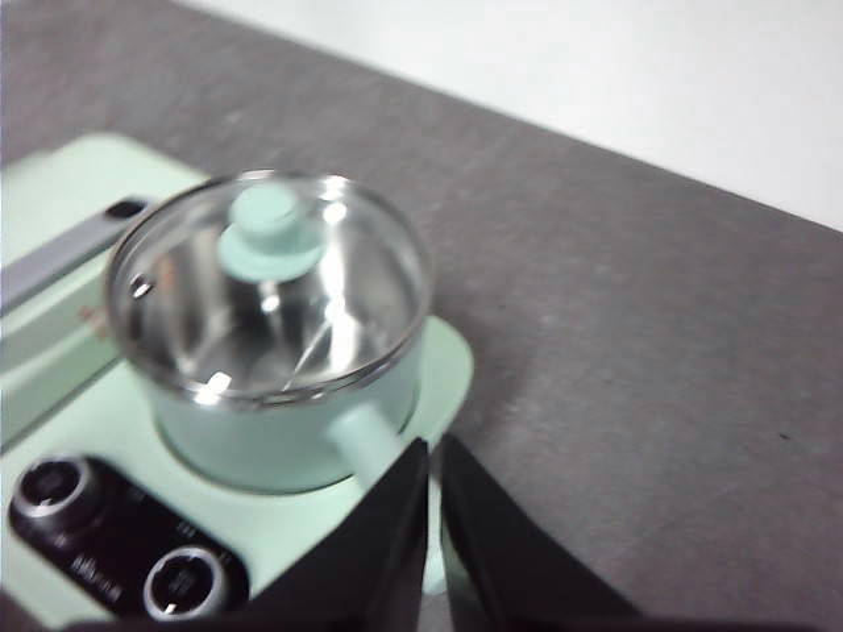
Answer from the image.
[request] State the lateral offset of the round lid with respect to the gripper tips.
A. right: 105 millimeters
B. left: 105 millimeters
[reply] B.
[request] How far is the round lid beyond where the jaws currently end, along the gripper axis?
A. 205 millimeters
B. 434 millimeters
[reply] A.
